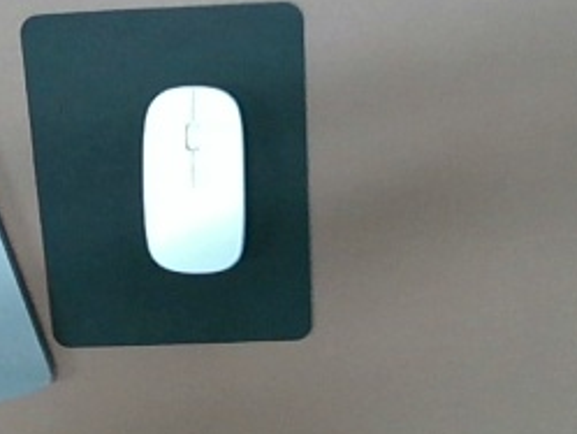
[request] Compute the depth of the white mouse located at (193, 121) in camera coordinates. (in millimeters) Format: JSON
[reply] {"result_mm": 498}
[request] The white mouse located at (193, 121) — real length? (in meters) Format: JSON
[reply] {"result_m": 0.104}
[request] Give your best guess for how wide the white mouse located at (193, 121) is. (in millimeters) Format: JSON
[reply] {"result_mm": 54}
